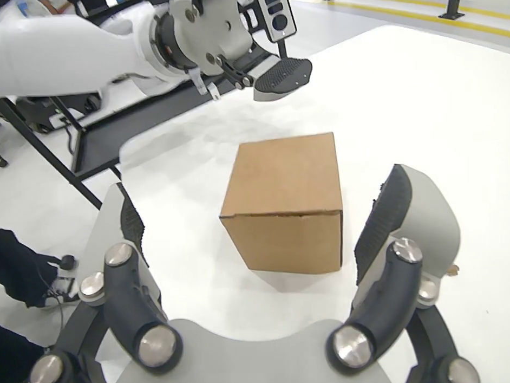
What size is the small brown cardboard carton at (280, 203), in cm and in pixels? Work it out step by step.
True size ≈ 10.9 cm
Opposite edges: (273, 139), (288, 271)
Size in the image = sqrt((288 - 273)^2 + (271 - 139)^2) = 133 px
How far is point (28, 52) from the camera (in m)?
0.242
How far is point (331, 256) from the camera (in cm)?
19.6
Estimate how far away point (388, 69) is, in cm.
41.5
